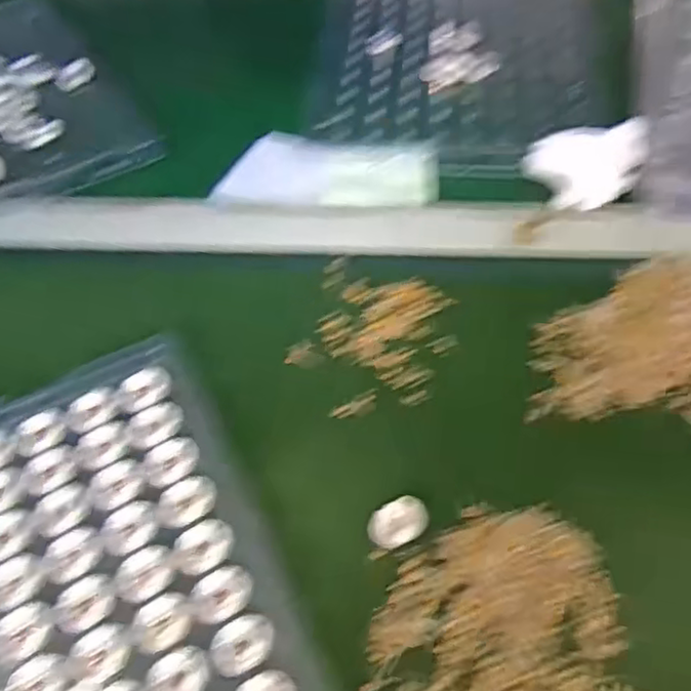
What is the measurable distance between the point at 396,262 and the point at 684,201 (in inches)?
8.27

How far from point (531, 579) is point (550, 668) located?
4.0cm

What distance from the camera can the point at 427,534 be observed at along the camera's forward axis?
378mm

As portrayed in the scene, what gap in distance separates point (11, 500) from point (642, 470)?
1.173 feet

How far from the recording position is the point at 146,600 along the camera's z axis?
360 millimetres

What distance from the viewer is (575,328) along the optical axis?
0.444 metres

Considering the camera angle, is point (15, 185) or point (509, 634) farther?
point (15, 185)

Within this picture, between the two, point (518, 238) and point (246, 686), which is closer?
point (246, 686)

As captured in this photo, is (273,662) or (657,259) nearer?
(273,662)

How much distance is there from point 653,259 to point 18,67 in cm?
61.2

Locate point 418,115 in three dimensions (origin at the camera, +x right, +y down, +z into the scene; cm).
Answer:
(6.5, -20.3, 62.5)

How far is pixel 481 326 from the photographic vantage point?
459mm

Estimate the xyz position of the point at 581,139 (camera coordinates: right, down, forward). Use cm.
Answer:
(17.8, -15.5, 53.4)

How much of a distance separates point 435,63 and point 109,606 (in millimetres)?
535

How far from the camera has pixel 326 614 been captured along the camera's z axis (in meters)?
0.353

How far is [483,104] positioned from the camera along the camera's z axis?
63.1cm

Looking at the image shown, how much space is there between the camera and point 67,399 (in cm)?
43.1

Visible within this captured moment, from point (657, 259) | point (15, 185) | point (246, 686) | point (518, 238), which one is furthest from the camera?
point (15, 185)

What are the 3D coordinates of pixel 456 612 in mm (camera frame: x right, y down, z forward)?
(55, 133, 352)

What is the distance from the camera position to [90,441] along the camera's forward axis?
41.8 cm

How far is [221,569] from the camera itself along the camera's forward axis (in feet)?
1.198

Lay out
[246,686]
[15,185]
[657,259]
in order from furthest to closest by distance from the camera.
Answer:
1. [15,185]
2. [657,259]
3. [246,686]

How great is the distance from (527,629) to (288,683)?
0.117 meters
